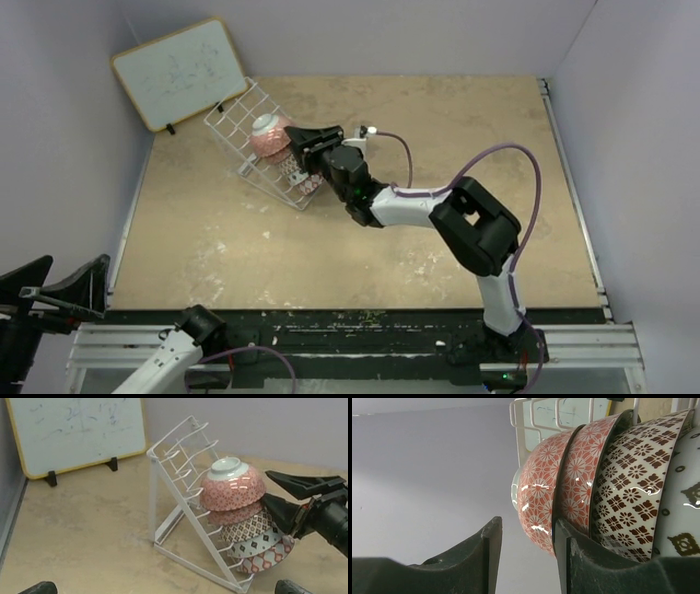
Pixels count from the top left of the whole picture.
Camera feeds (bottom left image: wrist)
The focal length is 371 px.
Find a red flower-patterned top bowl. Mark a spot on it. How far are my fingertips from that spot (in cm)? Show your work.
Where the fingertips would meet: at (165, 588), depth ≈ 14.8 cm
Red flower-patterned top bowl: at (232, 488), depth ≈ 59.6 cm
Forward = object depth - fingertip depth = 59.6 - 14.8 = 44.8 cm
Right of the fingertips ≈ 8.4 cm
Down from the fingertips ≈ -8.6 cm
Straight-line distance = sqrt(forward^2 + right^2 + down^2) = sqrt(44.8^2 + 8.4^2 + (-8.6)^2) = 46.4 cm
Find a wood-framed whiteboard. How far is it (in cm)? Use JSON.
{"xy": [74, 414], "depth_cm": 76.2}
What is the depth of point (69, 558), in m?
0.66
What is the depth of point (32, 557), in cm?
64.2
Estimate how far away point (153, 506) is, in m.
0.66
